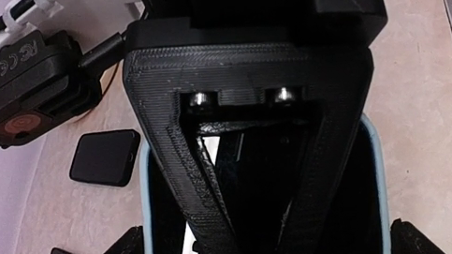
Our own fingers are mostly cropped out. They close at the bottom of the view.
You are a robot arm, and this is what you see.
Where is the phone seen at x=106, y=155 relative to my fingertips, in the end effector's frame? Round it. Left: 22 centimetres / down: 18 centimetres / forward: 26 centimetres.
